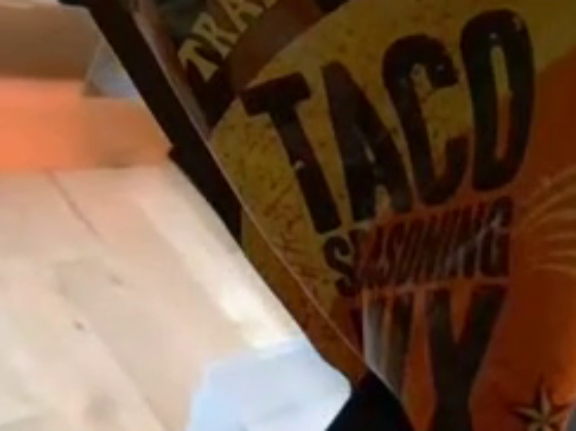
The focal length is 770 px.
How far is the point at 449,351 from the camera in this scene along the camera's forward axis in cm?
7.8

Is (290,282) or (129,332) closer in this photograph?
(290,282)

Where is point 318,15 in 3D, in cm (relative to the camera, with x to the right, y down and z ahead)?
(0.4, -2.1, 8.4)

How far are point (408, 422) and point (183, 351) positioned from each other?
0.421m

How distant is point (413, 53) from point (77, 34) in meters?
0.622

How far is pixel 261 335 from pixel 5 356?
170 mm

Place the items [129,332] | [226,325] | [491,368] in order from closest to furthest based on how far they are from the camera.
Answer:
[491,368]
[129,332]
[226,325]

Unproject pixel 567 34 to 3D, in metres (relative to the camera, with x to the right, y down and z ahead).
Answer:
(0.027, -0.017, 0.072)

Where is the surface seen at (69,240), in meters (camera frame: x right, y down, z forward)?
(-0.141, 0.017, 0.525)

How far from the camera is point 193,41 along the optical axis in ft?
0.300

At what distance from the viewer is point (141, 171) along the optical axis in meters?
0.625

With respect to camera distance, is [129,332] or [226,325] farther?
[226,325]

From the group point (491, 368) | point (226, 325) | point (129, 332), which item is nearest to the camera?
point (491, 368)

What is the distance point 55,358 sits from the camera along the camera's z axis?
0.441 m

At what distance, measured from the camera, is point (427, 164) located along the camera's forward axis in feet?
0.263

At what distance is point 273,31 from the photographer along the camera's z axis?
86 millimetres

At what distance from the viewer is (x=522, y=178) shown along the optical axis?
7.5 centimetres

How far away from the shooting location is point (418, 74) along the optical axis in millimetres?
80

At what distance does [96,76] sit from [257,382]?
27.7cm

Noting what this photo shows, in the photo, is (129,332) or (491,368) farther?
(129,332)

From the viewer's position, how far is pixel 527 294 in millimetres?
74

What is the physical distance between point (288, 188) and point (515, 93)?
0.092 ft
